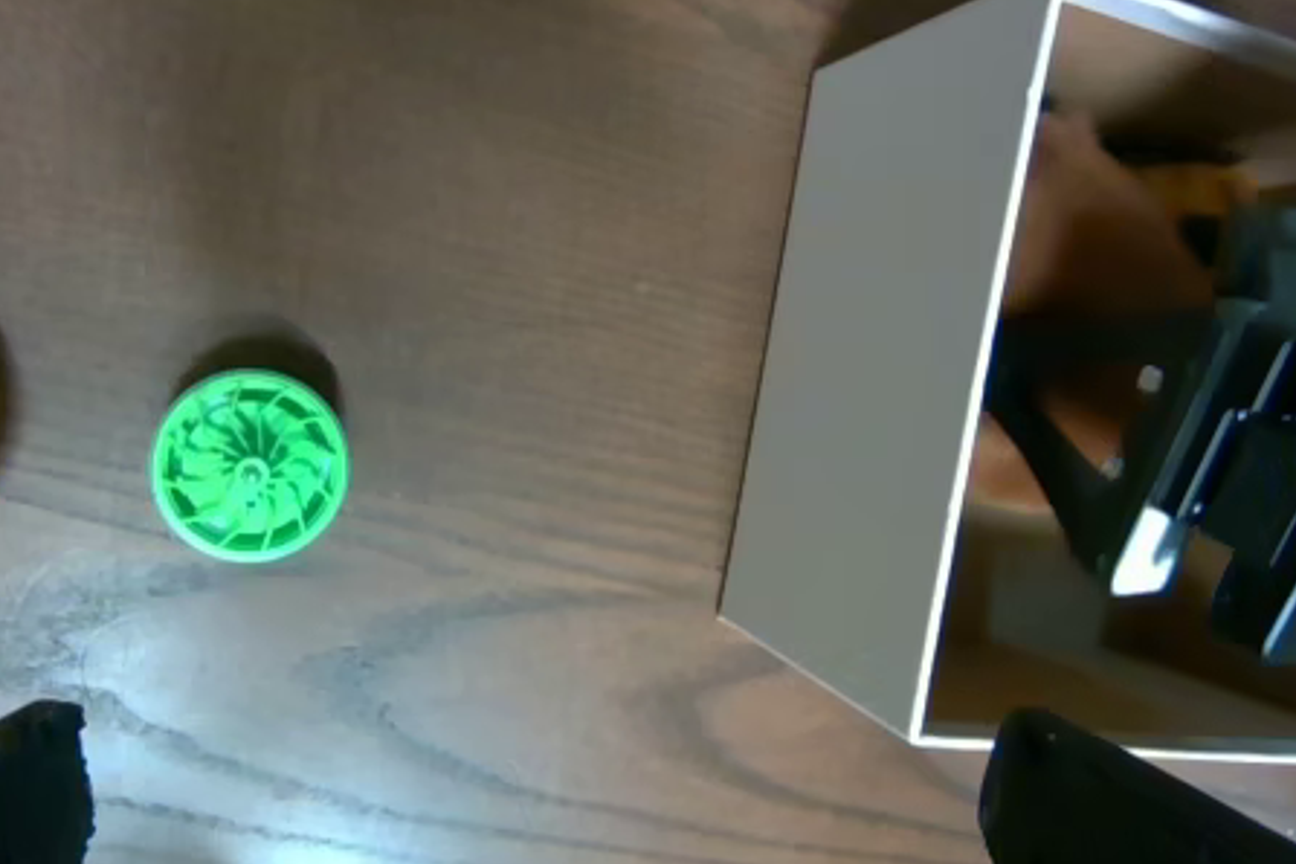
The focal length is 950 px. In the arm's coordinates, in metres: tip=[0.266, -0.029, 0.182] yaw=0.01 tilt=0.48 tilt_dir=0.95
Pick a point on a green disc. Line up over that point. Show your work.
Green disc: at (247, 456)
Spot straight below the gripper: (338, 501)
Gap right in the image ~ -0.024 m
Gap up in the image ~ 0.013 m
Image right, in the arm's axes = (cos(yaw), sin(yaw)) = (cos(0.01), sin(0.01)) = (1.000, 0.010)
Image up, in the arm's axes = (-sin(yaw), cos(yaw)) = (-0.010, 1.000)
Move = gap right * image right + gap up * image up = -0.024 * (1.000, 0.010) + 0.013 * (-0.010, 1.000) = (-0.024, 0.013) m
Target = tip + move = (0.266, -0.029) + (-0.024, 0.013) = (0.242, -0.016) m
Length of the move = sqrt((-0.024)**2 + 0.013**2) = 0.027 m
Lined up already (within 0.02 m)? 0.027 >= 0.02, so no
